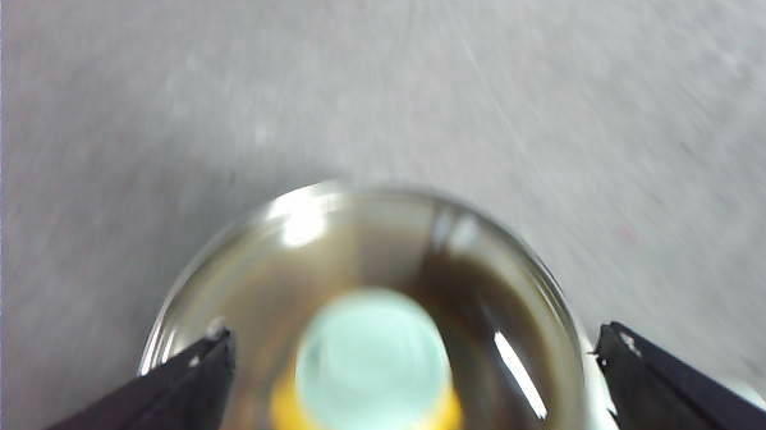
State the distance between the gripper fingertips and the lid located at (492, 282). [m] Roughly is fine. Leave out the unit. 0.11
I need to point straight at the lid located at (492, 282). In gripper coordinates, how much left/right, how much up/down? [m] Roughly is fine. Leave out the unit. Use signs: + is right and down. (0.03, 0.04)
